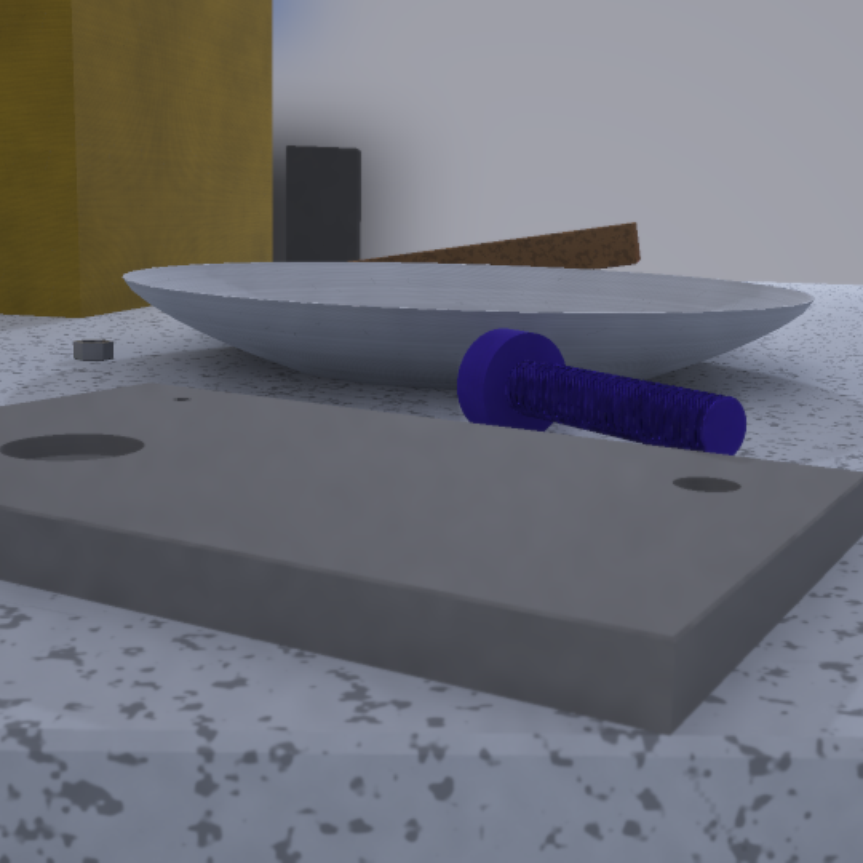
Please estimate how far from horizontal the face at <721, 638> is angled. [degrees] 90 degrees
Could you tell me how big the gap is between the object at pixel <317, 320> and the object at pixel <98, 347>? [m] 0.022 m
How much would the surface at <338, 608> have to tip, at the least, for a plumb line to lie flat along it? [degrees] 0 degrees
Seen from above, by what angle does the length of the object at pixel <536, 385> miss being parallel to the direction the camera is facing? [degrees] 35 degrees
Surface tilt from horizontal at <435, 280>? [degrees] 37 degrees
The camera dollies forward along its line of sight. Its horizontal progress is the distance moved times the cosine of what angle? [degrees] 11 degrees
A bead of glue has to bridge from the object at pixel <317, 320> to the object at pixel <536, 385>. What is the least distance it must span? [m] 0.017 m
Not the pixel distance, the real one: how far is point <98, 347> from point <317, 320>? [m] 0.136 m
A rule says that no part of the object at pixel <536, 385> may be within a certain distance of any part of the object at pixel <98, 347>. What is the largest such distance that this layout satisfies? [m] 0.194 m
